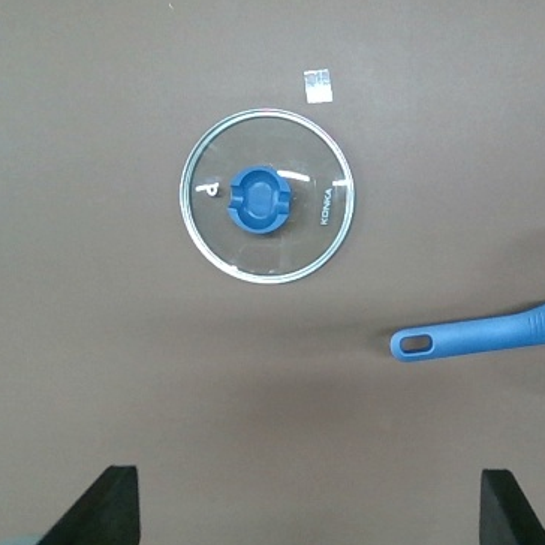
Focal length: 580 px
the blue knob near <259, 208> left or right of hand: left
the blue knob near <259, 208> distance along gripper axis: 14.8 inches
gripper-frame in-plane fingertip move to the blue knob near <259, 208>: 2.8 inches left; 3.0 inches up
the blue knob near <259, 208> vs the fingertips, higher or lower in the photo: higher
